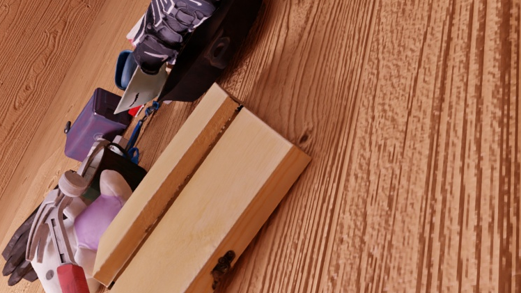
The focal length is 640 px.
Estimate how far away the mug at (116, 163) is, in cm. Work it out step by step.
Opposite edges: (126, 150), (89, 202)
Physical span ≈ 10.0 cm
Span in the image = √((126 − 89)² + (202 − 150)²) = 64 px
Depth = focal length × physical span / span in the image = 640 × 10.0 / 64 = 100.0 cm
